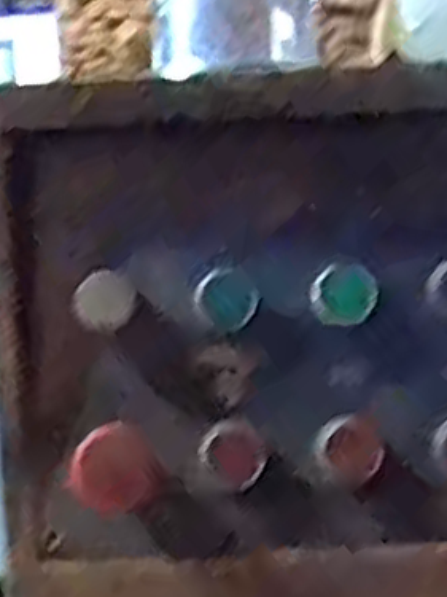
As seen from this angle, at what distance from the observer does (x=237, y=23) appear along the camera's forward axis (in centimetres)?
51.7

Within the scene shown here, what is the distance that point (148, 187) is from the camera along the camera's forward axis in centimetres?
48.7

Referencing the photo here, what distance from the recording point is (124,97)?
479 mm

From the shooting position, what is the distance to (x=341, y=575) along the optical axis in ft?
1.745

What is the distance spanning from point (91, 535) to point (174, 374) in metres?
0.086

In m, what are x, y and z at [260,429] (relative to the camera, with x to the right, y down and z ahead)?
(0.017, 0.061, 0.518)

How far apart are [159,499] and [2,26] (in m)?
1.979

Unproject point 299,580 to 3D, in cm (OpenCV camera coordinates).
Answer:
(3.5, 13.3, 52.8)

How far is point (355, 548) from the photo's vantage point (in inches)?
20.78

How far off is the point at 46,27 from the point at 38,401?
1.892 m

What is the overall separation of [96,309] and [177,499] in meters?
0.098

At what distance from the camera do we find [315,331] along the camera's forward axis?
0.515m

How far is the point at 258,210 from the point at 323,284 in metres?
0.046

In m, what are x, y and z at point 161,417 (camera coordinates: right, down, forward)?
(-0.029, 0.055, 0.510)

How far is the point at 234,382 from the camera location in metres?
0.514

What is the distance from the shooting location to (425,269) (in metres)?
0.514

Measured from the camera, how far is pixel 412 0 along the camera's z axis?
46.6 centimetres

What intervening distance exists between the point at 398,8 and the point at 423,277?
4.85 inches
